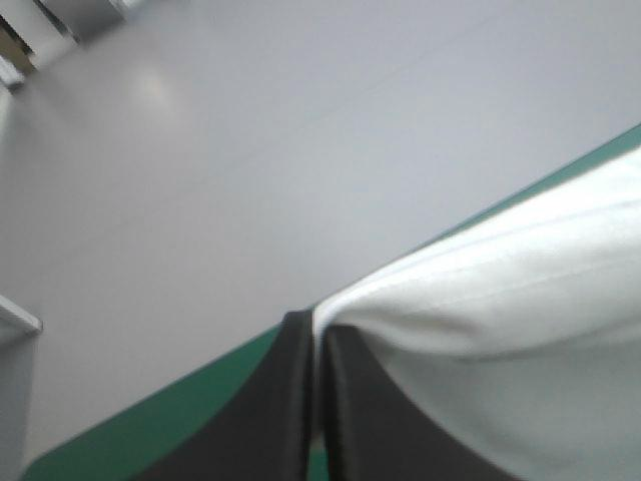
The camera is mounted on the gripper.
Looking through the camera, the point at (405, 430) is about 2.8 inches away.
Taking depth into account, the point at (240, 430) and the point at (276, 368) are 0.8 inches apart.
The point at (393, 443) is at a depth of 2.6 inches.
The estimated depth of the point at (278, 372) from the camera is 3.5 inches.
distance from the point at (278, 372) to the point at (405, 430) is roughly 1.0 inches
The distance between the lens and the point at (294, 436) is 2.8 inches.
